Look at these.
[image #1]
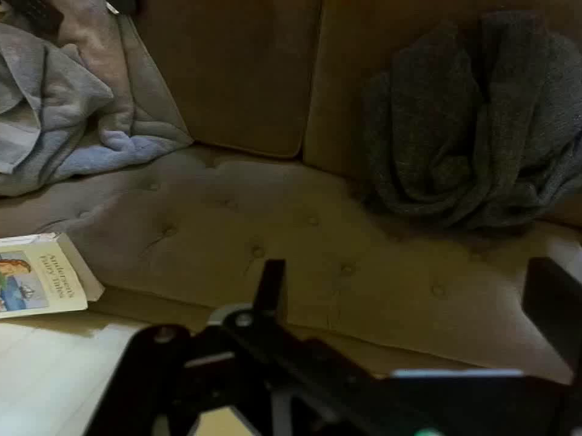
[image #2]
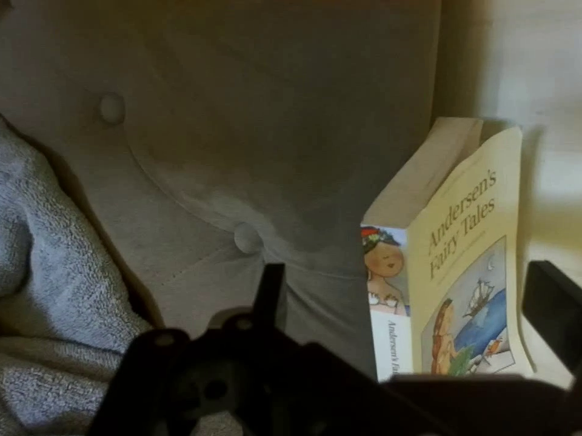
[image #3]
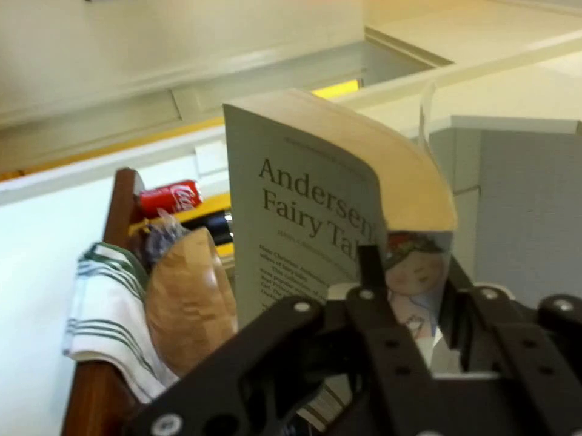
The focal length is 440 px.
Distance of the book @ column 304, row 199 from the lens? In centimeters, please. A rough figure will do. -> About 19 centimetres.
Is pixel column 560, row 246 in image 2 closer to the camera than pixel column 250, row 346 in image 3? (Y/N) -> N.
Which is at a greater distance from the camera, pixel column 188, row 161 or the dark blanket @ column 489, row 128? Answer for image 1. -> Pixel column 188, row 161.
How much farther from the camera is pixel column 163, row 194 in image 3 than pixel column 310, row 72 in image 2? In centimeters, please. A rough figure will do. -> 64 centimetres.
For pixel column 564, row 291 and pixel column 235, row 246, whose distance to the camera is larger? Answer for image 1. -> Pixel column 235, row 246.
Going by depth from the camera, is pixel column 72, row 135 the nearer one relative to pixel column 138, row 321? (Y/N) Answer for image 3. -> N.
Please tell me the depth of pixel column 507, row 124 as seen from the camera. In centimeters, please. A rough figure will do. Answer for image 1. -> About 62 centimetres.
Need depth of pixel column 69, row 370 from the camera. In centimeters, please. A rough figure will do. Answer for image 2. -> About 29 centimetres.
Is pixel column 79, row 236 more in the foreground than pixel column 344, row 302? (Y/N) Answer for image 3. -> N.
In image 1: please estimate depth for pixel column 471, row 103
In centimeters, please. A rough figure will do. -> About 67 centimetres.
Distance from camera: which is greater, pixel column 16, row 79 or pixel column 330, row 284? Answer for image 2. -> Pixel column 16, row 79.
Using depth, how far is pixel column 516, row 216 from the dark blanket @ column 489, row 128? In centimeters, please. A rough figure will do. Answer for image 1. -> About 18 centimetres.
